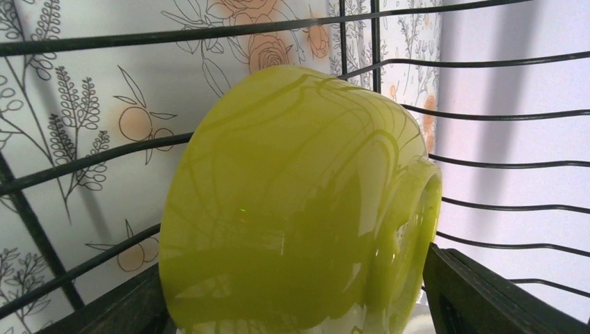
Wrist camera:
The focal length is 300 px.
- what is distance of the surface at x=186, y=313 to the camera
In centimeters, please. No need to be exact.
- Looks like 8 centimeters.
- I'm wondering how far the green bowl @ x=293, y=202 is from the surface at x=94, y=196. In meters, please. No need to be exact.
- It comes to 0.07 meters.
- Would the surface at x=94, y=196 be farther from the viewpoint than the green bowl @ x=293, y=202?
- yes
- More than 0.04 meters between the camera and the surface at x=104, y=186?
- yes
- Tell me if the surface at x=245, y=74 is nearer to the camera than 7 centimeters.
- no
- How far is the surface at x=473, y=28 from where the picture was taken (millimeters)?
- 295 millimeters from the camera.
